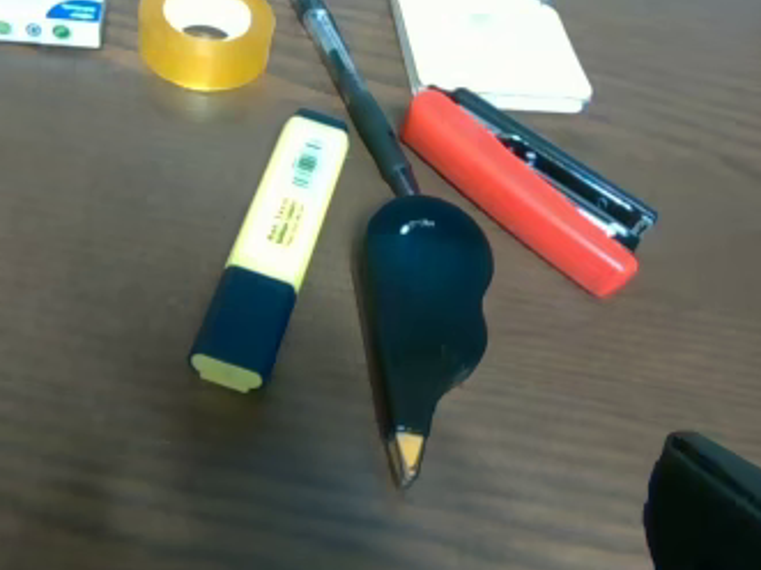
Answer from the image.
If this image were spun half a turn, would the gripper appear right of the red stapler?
Yes
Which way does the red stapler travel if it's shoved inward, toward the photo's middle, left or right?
Left
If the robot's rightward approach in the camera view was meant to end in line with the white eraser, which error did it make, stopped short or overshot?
Overshot
